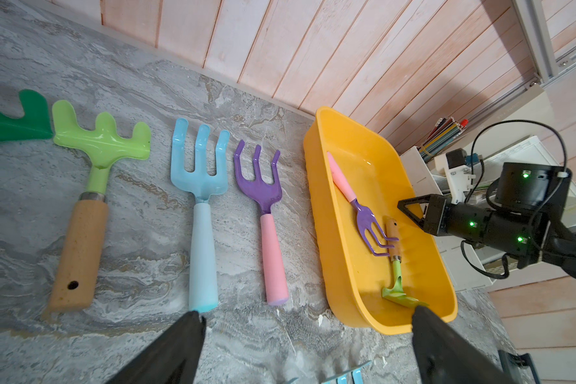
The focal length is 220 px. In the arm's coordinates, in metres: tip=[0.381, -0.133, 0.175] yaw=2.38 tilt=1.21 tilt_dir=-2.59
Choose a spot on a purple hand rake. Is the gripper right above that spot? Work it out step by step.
Purple hand rake: at (359, 210)
Going straight down, the gripper lands at: (209, 347)
Gap right in the image ≈ 0.211 m
Gap up in the image ≈ 0.207 m
Image right, in the arm's axes = (cos(yaw), sin(yaw)) = (cos(2.38), sin(2.38)) = (-0.724, 0.690)
Image up, in the arm's axes = (-sin(yaw), cos(yaw)) = (-0.690, -0.724)
Move = gap right × image right + gap up × image up = 0.211 × (-0.724, 0.690) + 0.207 × (-0.690, -0.724) = (-0.296, -0.004) m
Target = tip + move = (0.381, -0.133) + (-0.296, -0.004) = (0.085, -0.137) m
Length of the move = √((-0.296)² + (-0.004)²) = 0.296 m
Lined up (within 0.02 m)? 0.296 ≥ 0.02, so no
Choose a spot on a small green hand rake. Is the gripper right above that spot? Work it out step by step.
Small green hand rake: at (395, 267)
Going straight down, the gripper lands at: (209, 347)
Gap right in the image ≈ 0.292 m
Gap up in the image ≈ 0.125 m
Image right, in the arm's axes = (cos(yaw), sin(yaw)) = (cos(2.38), sin(2.38)) = (-0.724, 0.690)
Image up, in the arm's axes = (-sin(yaw), cos(yaw)) = (-0.690, -0.724)
Move = gap right × image right + gap up × image up = 0.292 × (-0.724, 0.690) + 0.125 × (-0.690, -0.724) = (-0.298, 0.111) m
Target = tip + move = (0.381, -0.133) + (-0.298, 0.111) = (0.083, -0.022) m
Length of the move = √((-0.298)² + 0.111²) = 0.318 m
Lined up (within 0.02 m)? 0.318 ≥ 0.02, so no
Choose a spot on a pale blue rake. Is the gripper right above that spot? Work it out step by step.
Pale blue rake: at (202, 203)
Going straight down, the gripper lands at: (209, 347)
Gap right in the image ≈ -0.046 m
Gap up in the image ≈ 0.123 m
Image right, in the arm's axes = (cos(yaw), sin(yaw)) = (cos(2.38), sin(2.38)) = (-0.724, 0.690)
Image up, in the arm's axes = (-sin(yaw), cos(yaw)) = (-0.690, -0.724)
Move = gap right × image right + gap up × image up = -0.046 × (-0.724, 0.690) + 0.123 × (-0.690, -0.724) = (-0.052, -0.121) m
Target = tip + move = (0.381, -0.133) + (-0.052, -0.121) = (0.329, -0.254) m
Length of the move = √((-0.052)² + (-0.121)²) = 0.132 m
Lined up (within 0.02 m)? 0.132 ≥ 0.02, so no
